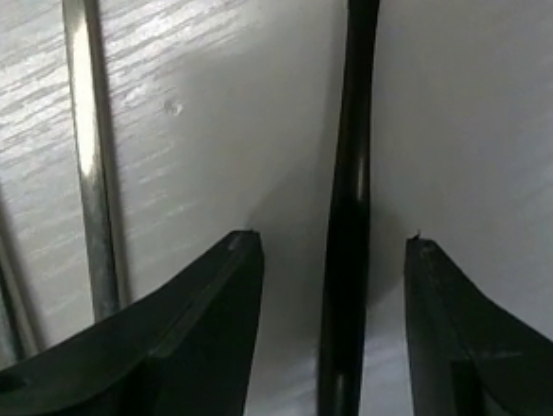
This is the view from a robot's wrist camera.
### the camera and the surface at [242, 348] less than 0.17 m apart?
Yes.

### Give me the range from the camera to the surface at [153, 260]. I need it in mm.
It's about 155 mm away.

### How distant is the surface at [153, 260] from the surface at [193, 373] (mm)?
Straight line: 63 mm.

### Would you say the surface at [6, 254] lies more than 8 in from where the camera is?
No.

